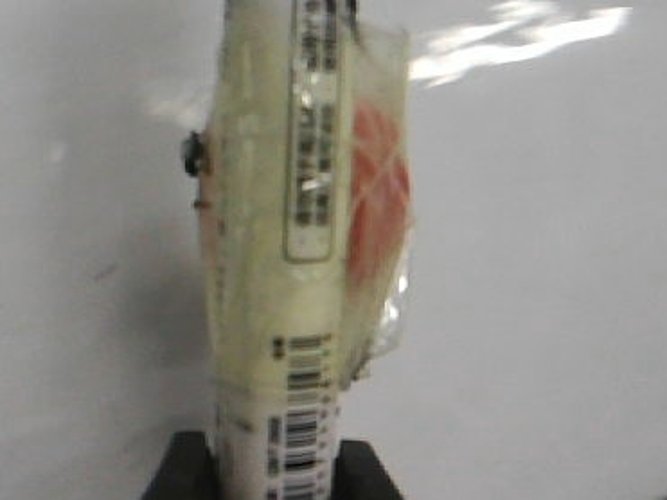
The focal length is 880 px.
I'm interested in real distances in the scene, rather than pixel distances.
Let me check the distance from pixel (81, 294) to pixel (268, 223). around 5.6 centimetres
Please compute the straight-line distance between pixel (403, 27) and pixel (286, 392). around 8.6 centimetres
Need depth of pixel (65, 114) from the camera. around 13.7 centimetres
